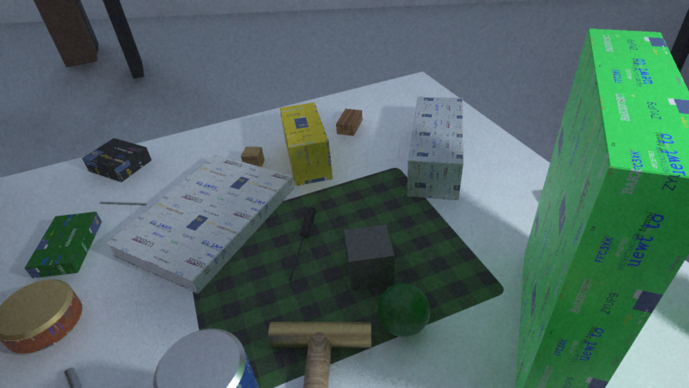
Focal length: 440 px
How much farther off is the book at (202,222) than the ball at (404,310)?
165 mm.
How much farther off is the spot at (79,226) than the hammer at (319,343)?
173 mm.
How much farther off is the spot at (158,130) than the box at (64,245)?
1684 mm.
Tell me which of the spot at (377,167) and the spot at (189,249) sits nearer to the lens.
The spot at (189,249).
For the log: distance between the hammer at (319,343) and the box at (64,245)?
395 mm.
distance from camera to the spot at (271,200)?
655 mm.
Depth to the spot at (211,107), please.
2451 mm.
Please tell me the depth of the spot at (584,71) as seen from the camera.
365 mm.
